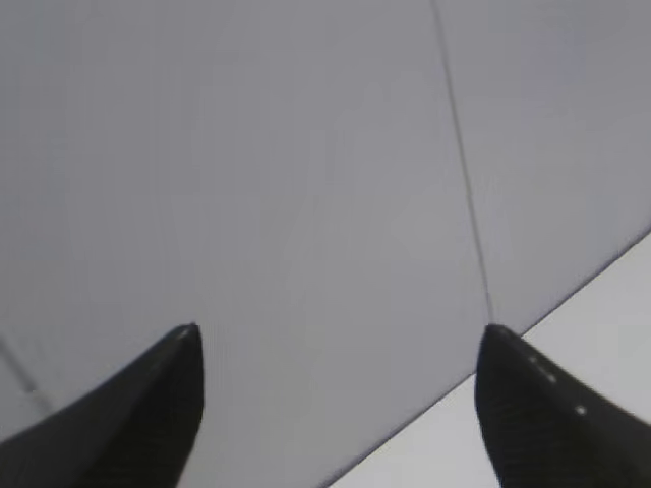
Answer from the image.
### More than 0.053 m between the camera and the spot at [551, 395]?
yes

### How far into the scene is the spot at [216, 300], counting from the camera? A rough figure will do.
0.39 m

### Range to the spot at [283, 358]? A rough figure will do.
0.43 m

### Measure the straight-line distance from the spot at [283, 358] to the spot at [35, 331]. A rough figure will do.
0.19 m

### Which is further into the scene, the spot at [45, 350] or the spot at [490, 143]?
the spot at [490, 143]

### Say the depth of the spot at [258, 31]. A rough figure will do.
0.34 m

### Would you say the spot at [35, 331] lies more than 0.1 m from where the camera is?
yes

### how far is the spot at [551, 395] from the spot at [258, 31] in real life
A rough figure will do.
0.32 m

